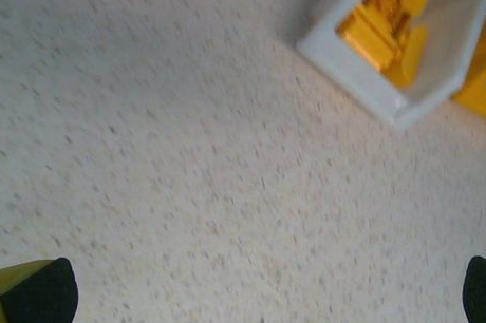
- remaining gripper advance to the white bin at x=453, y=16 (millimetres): 324
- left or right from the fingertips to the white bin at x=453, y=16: right
